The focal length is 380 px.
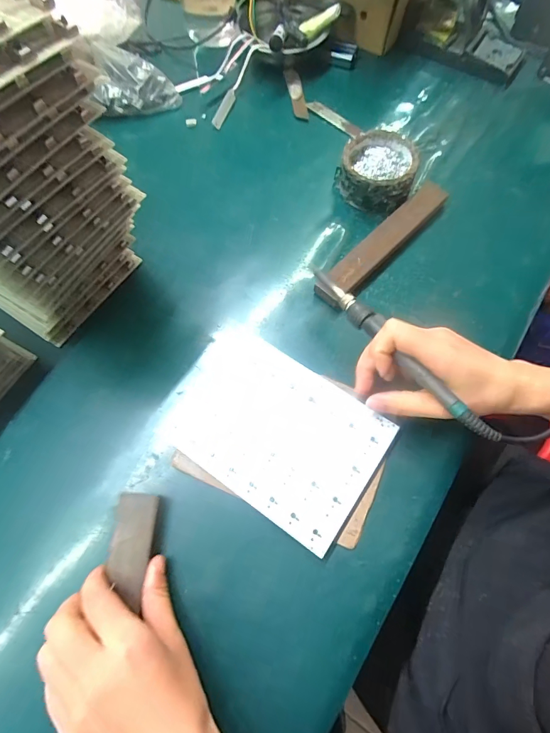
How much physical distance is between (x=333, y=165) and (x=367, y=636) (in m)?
0.486

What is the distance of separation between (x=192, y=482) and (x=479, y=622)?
27.7 cm

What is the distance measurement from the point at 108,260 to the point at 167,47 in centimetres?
39.8

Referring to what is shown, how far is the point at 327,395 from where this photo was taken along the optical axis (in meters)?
0.344

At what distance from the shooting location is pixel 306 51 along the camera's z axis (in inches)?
19.45

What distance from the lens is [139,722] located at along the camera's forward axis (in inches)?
8.55

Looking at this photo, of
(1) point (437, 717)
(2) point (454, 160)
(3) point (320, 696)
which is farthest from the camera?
(2) point (454, 160)

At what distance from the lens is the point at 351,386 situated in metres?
0.356

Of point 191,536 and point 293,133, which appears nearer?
point 191,536

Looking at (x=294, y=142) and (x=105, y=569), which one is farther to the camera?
(x=294, y=142)

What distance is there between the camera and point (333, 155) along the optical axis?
1.555 ft

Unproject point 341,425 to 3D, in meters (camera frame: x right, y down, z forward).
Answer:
(0.058, 0.052, 0.333)

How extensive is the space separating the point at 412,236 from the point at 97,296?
0.343m

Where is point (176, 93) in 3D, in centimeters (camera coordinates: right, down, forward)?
(-12.9, -35.8, 49.5)

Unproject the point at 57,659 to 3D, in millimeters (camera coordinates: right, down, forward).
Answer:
(-134, 180, 232)

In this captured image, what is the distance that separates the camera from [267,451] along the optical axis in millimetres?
327

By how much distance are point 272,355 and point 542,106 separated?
20.84 inches

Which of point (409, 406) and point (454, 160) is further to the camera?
point (454, 160)

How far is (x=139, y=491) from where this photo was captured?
322 millimetres

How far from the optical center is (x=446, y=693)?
1.155ft

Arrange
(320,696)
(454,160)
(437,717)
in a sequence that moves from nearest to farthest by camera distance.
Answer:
1. (320,696)
2. (437,717)
3. (454,160)

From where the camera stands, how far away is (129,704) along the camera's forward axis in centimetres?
21.9

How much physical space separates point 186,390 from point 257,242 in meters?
0.184
